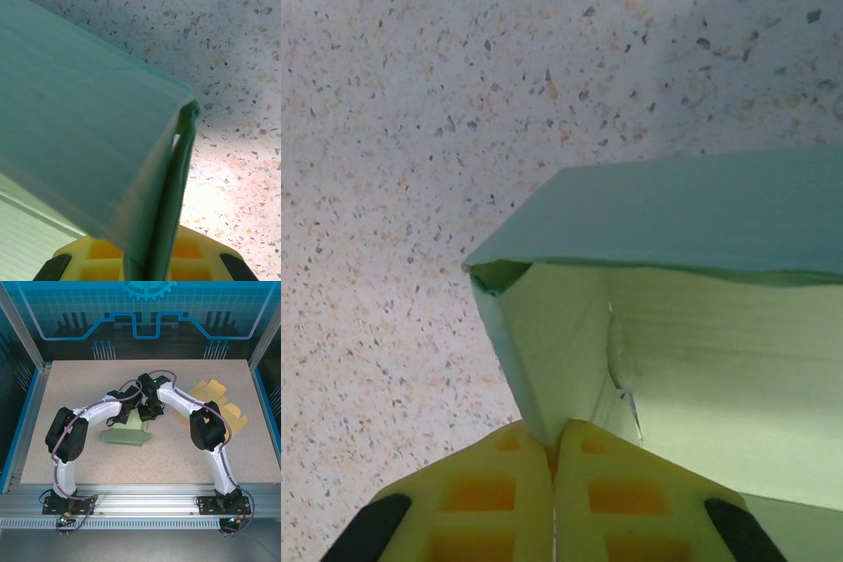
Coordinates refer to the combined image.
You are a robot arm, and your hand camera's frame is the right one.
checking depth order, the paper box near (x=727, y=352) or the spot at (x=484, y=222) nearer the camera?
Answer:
the paper box near (x=727, y=352)
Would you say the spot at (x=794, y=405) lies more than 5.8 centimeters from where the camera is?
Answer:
yes
